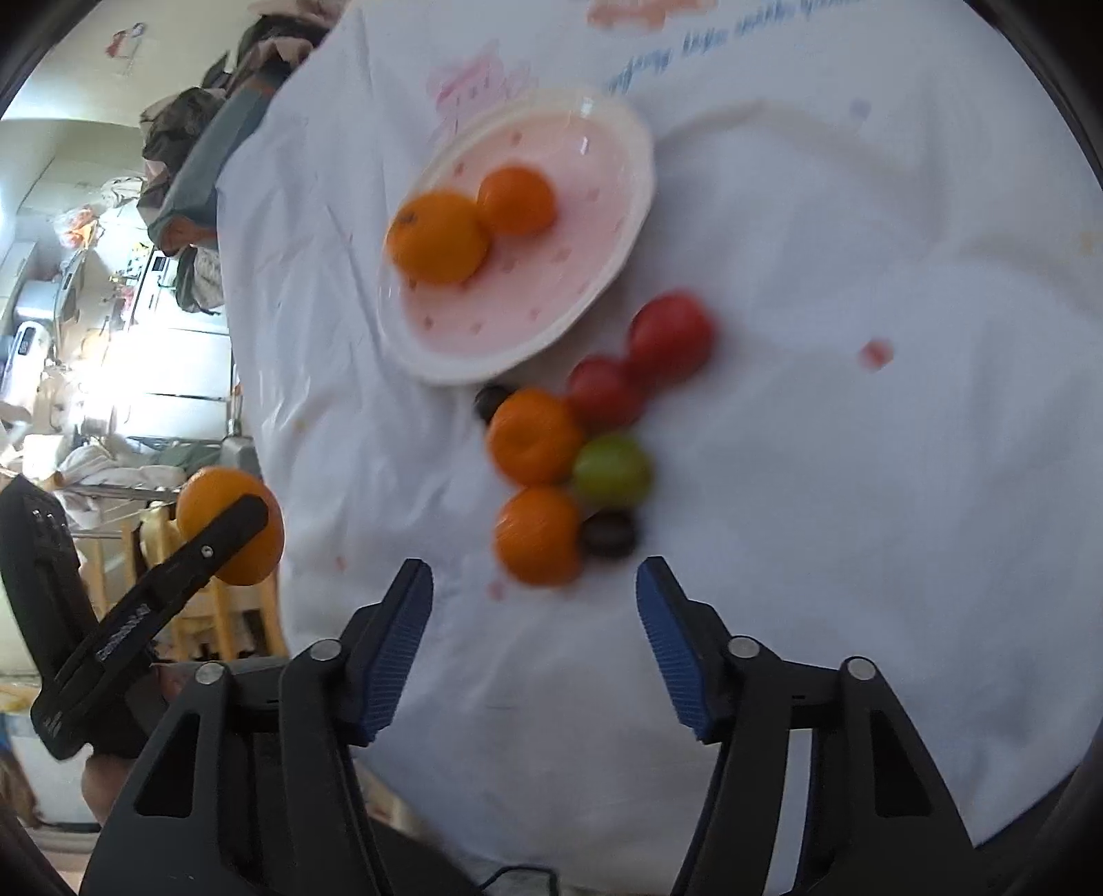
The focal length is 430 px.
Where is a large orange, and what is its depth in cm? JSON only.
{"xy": [538, 521], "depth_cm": 16.6}
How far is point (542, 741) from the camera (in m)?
0.164
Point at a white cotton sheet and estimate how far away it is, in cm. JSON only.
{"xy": [821, 517], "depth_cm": 11.9}
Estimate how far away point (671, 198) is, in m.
0.162
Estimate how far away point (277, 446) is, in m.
0.332
